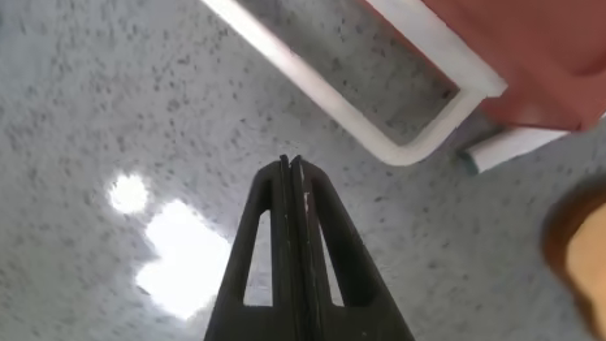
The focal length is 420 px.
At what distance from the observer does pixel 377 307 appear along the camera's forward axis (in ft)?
0.265

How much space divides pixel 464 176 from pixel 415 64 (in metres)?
0.067

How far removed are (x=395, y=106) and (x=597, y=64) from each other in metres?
0.091

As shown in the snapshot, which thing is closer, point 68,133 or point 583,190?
point 68,133

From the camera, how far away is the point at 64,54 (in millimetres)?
218

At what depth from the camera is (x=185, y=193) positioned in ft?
0.764

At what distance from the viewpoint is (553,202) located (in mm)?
249

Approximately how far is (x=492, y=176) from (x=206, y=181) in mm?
158

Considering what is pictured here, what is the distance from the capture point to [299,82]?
18.7 centimetres

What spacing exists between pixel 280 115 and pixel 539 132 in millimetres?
132

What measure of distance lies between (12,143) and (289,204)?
7.84 inches

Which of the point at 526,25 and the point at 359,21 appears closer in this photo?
the point at 526,25

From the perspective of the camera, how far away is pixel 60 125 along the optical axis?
222mm

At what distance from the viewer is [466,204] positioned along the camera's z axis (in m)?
0.246

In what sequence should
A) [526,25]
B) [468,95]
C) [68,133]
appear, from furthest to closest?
[68,133] → [468,95] → [526,25]

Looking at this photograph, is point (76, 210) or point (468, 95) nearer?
point (468, 95)

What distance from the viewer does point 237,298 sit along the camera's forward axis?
81 mm

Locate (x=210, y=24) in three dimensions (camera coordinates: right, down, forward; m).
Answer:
(-0.049, -0.077, 0.222)

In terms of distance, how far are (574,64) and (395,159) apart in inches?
2.79

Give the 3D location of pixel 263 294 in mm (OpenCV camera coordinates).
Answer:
(-24, 73, 244)

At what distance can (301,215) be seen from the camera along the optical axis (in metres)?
0.102

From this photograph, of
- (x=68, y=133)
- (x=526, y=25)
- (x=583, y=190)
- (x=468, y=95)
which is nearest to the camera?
(x=526, y=25)

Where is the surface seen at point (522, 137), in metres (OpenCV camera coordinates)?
(0.110, -0.016, 0.228)
